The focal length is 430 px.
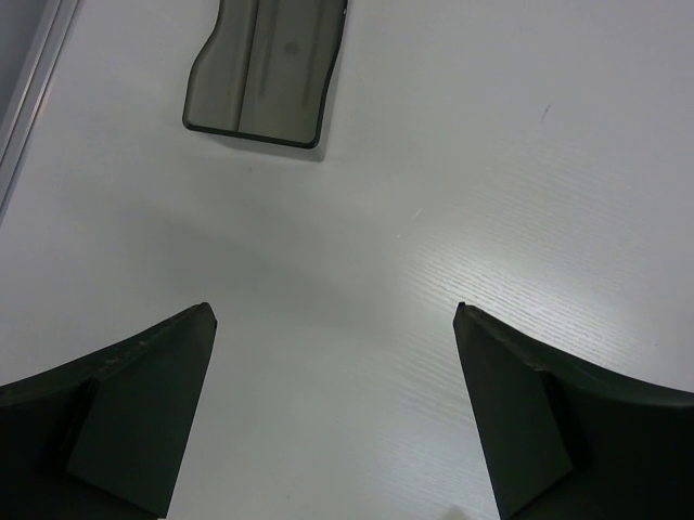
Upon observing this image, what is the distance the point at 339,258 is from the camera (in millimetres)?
307

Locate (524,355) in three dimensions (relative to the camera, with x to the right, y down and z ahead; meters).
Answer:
(0.038, 0.021, 0.093)

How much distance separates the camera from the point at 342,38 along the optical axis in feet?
0.97

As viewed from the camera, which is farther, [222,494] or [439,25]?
[222,494]

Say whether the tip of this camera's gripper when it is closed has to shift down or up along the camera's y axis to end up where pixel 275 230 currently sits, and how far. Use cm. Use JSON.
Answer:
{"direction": "up", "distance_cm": 4.0}

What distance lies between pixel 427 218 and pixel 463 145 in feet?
0.19

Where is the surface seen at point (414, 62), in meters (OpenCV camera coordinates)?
(0.045, -0.140, 0.297)

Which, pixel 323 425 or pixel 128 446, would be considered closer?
pixel 128 446

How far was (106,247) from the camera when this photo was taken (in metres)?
0.31

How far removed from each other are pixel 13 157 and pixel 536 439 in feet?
1.27

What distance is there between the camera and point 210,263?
0.31 m

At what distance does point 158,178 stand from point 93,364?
25.0 cm

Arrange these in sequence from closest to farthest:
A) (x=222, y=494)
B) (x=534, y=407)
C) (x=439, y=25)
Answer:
1. (x=534, y=407)
2. (x=439, y=25)
3. (x=222, y=494)

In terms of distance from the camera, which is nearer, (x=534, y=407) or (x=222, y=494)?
(x=534, y=407)

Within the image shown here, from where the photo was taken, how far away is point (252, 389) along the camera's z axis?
12.36 inches

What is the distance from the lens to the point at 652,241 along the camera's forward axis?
0.30 m

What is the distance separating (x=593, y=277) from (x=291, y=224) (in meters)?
0.22

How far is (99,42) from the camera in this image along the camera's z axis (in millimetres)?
307

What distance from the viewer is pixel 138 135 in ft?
1.01

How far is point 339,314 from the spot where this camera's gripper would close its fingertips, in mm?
161

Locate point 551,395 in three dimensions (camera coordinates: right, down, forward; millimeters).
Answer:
(36, 25, 77)

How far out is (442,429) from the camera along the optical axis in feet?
1.01

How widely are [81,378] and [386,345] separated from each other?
0.794ft

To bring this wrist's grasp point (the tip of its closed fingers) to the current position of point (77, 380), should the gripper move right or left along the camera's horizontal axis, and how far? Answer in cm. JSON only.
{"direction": "left", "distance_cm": 4.6}

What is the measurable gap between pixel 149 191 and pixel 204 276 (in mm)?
75

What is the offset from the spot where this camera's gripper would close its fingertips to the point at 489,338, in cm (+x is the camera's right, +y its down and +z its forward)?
(4.3, 0.2, -3.9)

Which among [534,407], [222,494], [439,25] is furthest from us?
[222,494]
